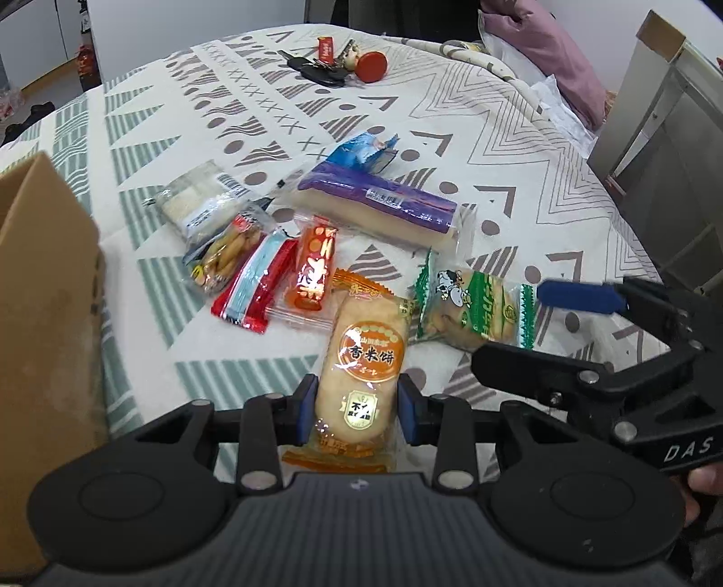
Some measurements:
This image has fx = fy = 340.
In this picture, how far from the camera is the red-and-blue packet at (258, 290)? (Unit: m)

Around 0.181 meters.

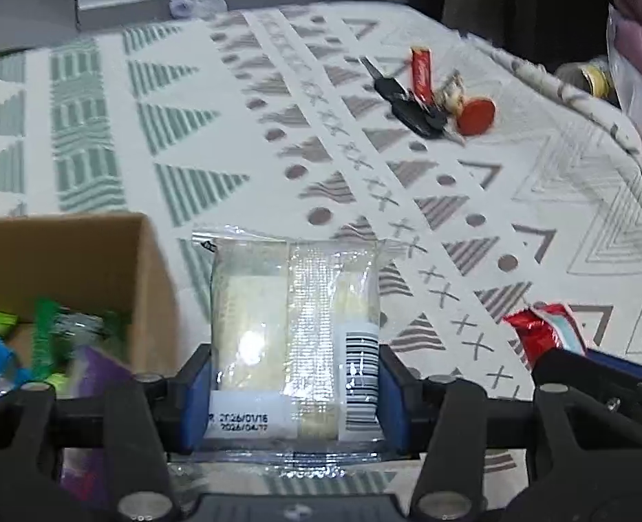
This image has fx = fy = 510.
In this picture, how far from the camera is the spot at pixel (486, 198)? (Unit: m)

Around 0.431 meters.

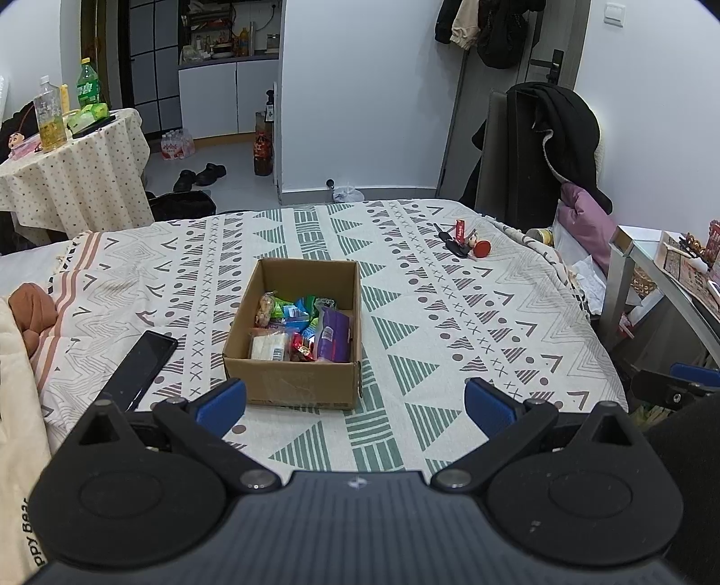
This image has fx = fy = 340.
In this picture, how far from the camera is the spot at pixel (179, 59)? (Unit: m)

Around 2.136 meters.

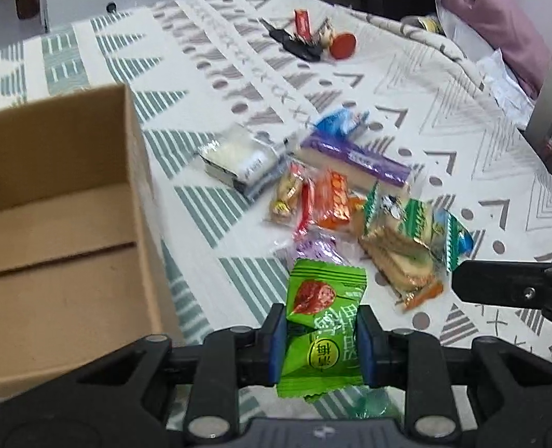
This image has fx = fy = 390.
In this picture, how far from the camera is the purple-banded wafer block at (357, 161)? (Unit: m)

Around 0.344 meters.

